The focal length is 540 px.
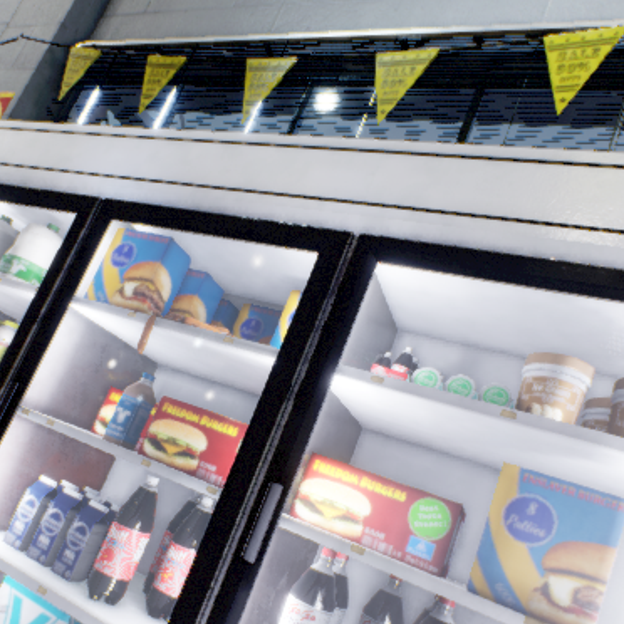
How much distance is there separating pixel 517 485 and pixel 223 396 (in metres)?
1.37

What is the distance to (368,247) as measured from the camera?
61.4 inches

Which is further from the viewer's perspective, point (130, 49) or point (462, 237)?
point (130, 49)

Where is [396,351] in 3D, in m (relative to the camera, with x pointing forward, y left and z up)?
(2.11, -0.32, -0.17)

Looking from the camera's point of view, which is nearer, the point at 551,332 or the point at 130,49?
the point at 551,332

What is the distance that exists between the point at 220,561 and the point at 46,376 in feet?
3.44

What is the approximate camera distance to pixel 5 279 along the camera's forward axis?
2.06 meters

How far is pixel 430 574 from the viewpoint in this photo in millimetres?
1281

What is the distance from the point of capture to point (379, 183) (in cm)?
162

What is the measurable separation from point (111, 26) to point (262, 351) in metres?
4.30

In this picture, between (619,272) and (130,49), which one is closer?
(619,272)

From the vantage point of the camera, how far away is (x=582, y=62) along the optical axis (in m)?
2.74

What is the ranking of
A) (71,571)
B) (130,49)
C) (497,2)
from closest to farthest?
(71,571) < (497,2) < (130,49)

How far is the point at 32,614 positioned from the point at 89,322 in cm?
105

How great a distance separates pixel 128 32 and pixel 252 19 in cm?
117

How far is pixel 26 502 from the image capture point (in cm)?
173

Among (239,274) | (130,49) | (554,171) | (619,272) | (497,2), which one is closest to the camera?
(619,272)

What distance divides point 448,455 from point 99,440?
118cm

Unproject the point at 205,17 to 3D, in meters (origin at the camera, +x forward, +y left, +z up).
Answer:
(4.35, 0.82, 2.17)

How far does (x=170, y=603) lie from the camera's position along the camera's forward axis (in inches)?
60.3

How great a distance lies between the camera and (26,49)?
14.9ft

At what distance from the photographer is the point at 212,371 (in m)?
2.11

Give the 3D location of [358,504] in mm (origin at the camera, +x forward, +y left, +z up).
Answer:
(1472, -129, -550)
